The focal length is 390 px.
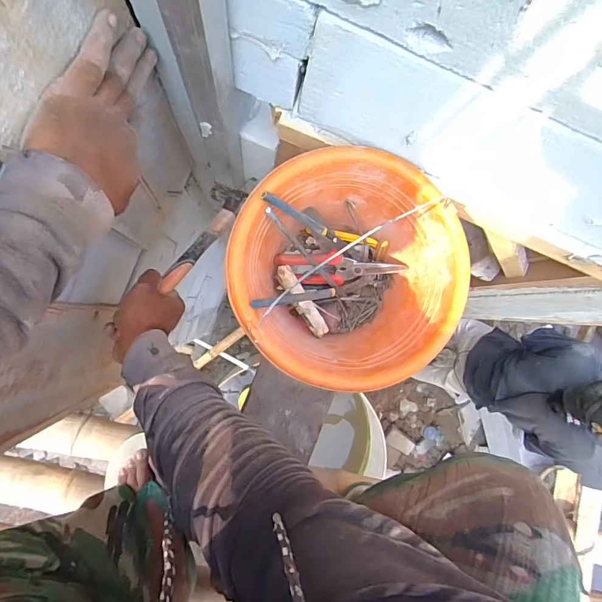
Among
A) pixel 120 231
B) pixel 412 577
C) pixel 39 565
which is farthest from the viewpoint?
pixel 120 231

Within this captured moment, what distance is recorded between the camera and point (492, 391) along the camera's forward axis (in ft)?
5.981

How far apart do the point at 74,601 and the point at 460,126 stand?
1.773 ft

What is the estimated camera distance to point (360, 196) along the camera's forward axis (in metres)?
0.489

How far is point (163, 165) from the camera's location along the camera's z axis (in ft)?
1.938

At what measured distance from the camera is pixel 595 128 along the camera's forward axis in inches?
11.44

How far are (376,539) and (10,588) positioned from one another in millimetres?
286

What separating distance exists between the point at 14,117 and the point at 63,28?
77 millimetres

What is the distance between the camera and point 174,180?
66.4 cm

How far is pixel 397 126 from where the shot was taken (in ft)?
1.230

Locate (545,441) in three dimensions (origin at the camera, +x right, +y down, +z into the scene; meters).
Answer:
(0.970, 0.556, 1.563)

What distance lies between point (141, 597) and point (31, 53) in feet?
1.891

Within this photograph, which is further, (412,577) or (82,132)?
(82,132)

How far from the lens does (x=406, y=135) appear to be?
38.5cm

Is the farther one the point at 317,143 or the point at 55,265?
the point at 317,143

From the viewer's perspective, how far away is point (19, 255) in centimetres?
23.5

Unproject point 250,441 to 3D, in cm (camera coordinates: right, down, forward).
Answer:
(-4.9, 13.6, 38.2)

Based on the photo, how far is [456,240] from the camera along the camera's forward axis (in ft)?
1.390

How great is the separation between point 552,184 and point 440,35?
200 millimetres

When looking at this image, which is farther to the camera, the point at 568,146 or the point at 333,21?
the point at 568,146

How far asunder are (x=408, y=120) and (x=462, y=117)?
48 millimetres

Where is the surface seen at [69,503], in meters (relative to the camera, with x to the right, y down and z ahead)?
(-0.344, 0.302, 0.586)

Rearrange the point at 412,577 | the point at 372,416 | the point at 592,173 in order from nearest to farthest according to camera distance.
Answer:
the point at 412,577
the point at 592,173
the point at 372,416
